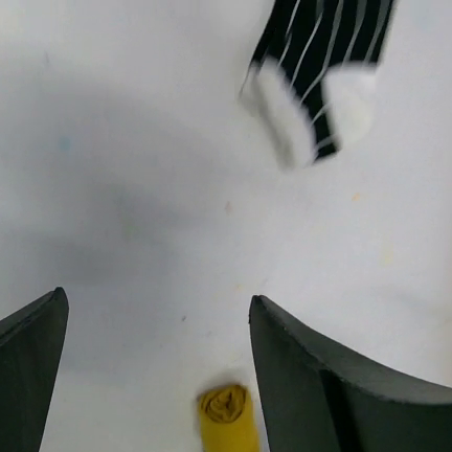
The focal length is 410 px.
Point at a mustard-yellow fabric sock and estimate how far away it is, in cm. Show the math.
Position in the image: (230, 439)
Edges: (204, 450), (258, 441)
Apparent size = sqrt((258 - 204)^2 + (450 - 441)^2) = 55 px
Actual size ≈ 3.8 cm
Depth = focal length * actual size / apparent size = 410 * 3.8 / 55 = 28.3 cm
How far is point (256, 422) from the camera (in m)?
0.328
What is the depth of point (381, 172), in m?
0.295
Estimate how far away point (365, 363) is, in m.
0.085
